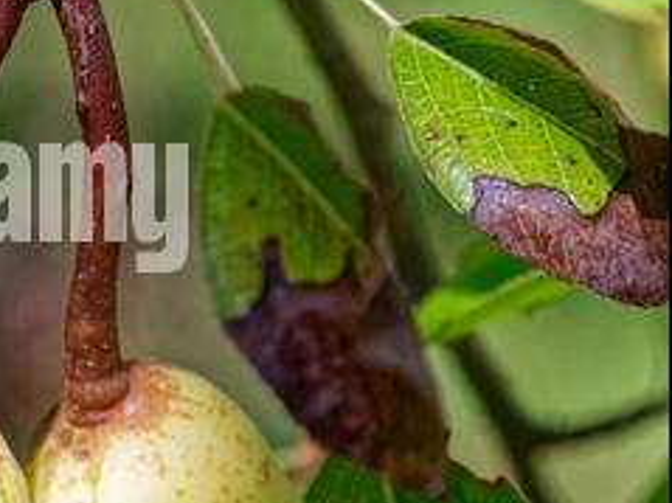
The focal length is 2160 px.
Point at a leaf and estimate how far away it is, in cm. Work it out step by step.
Location: (316, 290)
Edge pixels: (226, 102), (414, 487)
Apparent size = sqrt((414 - 226)^2 + (487 - 102)^2) = 428 px
Physical size ≈ 5.4 cm
Distance = focal length * physical size / apparent size = 2160 * 5.4 / 428 = 27.3 cm
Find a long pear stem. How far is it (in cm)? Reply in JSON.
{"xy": [102, 186], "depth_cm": 28.3}
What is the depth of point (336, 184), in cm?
27.7
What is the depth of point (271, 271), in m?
0.274
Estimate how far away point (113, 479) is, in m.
0.286
